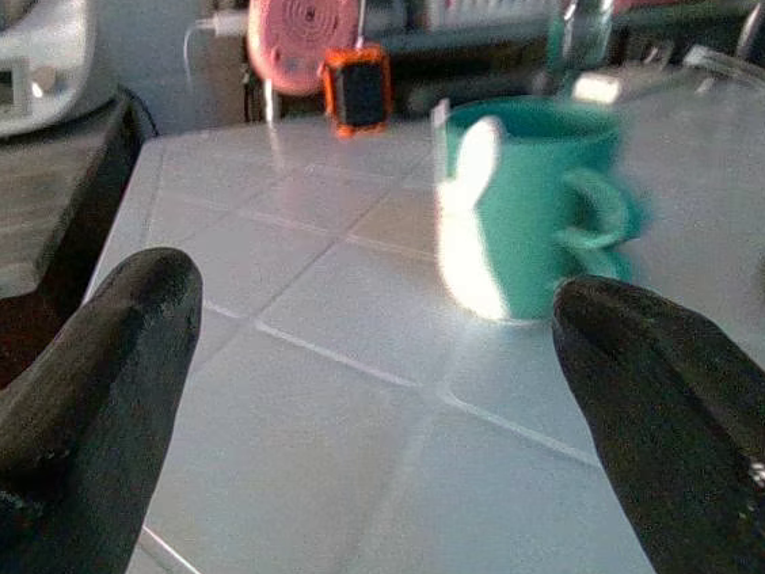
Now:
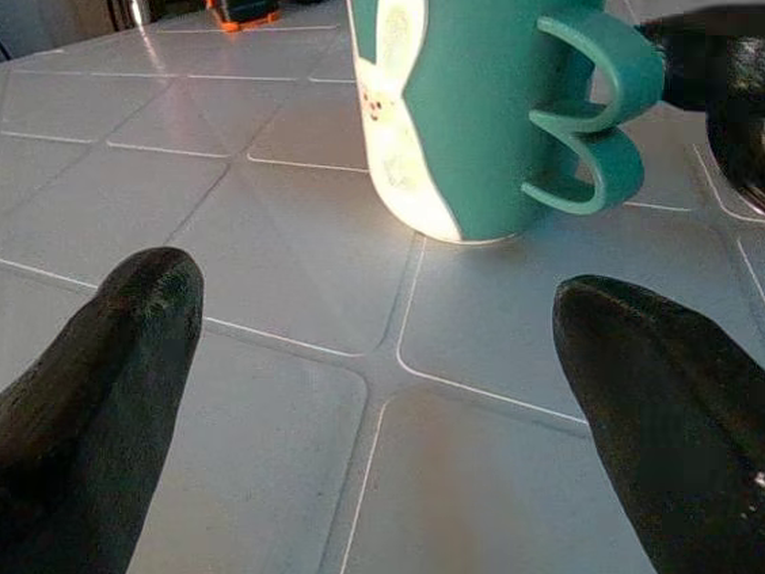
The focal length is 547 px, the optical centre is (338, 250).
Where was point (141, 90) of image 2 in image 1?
[269, 173]
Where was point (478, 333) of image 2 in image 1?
[506, 383]
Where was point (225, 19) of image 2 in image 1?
[342, 125]
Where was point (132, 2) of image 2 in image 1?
[267, 104]
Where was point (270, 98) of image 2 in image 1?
[371, 194]
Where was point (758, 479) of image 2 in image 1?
on the gripper
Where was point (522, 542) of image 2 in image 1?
[511, 513]
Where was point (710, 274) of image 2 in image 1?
hidden
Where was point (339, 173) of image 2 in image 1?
[418, 255]
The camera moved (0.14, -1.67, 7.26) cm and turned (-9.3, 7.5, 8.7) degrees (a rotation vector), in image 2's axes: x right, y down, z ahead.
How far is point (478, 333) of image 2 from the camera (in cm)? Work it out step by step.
Same point in image 1: (506, 383)
Lens distortion: small
Corrected for the turn = (506, 383) rotated by (9.3, -7.5, -8.7) degrees = (438, 269)
Parallax in y = 269 - 333 = -64 px
Pixels from centre = 269 - 250 = 19 px
Depth = (focal length * move down - pixels from centre * move ahead) / parallax = (547 * (-1.67) - 19 * 7.26) / (-64) = (-913.49 - 137.94) / (-64) = -1051.43 / (-64) = 16.4 cm
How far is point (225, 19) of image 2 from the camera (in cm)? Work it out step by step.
Same point in image 1: (342, 125)
Lens distortion: small
Corrected for the turn = (342, 125) rotated by (9.3, -7.5, -8.7) degrees = (241, 32)
Parallax in x = 241 - 225 = 16 px
Pixels from centre = 241 - 338 = -97 px
Depth = (focal length * move right - pixels from centre * move ahead) / parallax = (547 * 0.14 - (-97) * 7.26) / 16 = (76.58 - (-704.22)) / 16 = 780.8 / 16 = 48.8 cm
